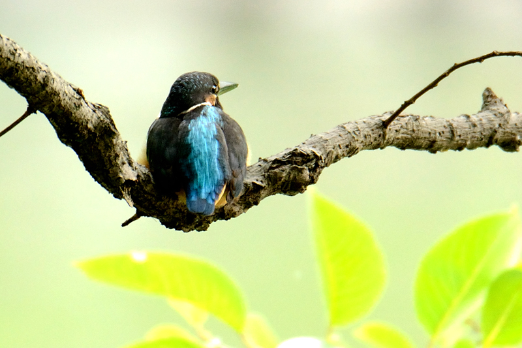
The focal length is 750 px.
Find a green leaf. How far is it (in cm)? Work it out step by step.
Pixel: (173, 281)
Opposite edges: (79, 262), (243, 300)
Apparent size = √((243 − 79)² + (300 − 262)²) = 168 px
True size ≈ 9.4 cm
Depth = focal length × true size / apparent size = 750 × 9.4 / 168 = 42.0 cm
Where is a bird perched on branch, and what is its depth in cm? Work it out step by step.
Pixel: (197, 145)
Opposite edges: (190, 73), (203, 214)
Apparent size = √((203 − 190)² + (214 − 73)²) = 142 px
True size ≈ 12.5 cm
Depth = focal length × true size / apparent size = 750 × 12.5 / 142 = 66.0 cm
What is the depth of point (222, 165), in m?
0.650
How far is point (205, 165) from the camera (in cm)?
64.1
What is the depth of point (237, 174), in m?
0.655
